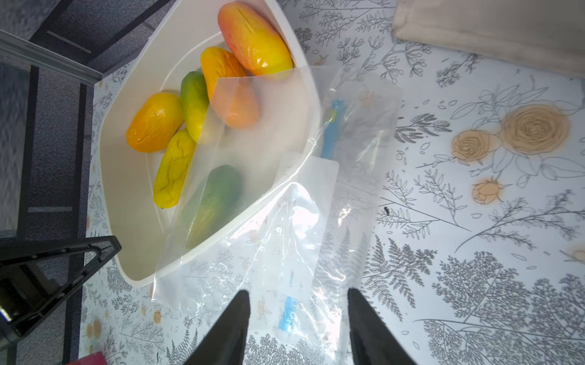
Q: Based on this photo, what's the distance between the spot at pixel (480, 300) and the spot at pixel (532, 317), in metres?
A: Approximately 0.031 meters
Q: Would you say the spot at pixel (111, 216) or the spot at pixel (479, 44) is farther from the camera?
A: The spot at pixel (111, 216)
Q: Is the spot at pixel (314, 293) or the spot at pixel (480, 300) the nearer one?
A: The spot at pixel (480, 300)
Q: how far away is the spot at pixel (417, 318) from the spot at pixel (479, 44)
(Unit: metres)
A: Approximately 0.237 meters
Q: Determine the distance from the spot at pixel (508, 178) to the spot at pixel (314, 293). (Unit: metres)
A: Approximately 0.207 meters
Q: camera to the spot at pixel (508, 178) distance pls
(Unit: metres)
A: Approximately 0.168 meters
